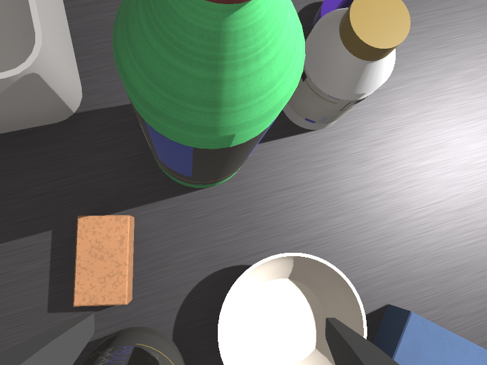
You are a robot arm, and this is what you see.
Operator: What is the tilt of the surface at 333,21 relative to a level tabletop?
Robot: 60 deg
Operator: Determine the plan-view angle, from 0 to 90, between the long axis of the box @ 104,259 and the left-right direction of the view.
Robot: 89 deg
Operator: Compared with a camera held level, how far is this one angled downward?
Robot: 79 deg
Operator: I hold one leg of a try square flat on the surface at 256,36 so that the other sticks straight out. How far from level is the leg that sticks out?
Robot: 27 deg
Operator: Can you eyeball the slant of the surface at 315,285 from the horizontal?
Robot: 53 deg
